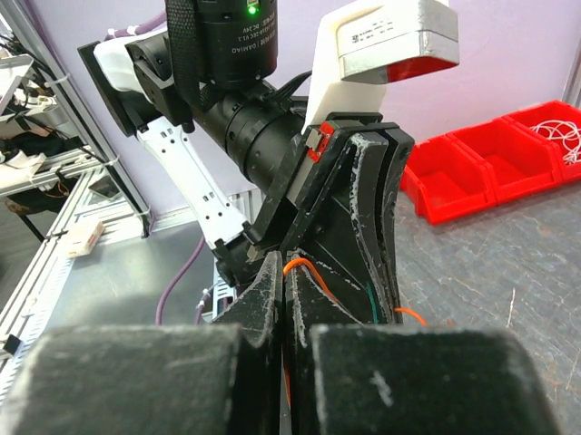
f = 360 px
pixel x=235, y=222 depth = 506mm
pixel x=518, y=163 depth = 684mm
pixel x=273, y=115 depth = 216mm
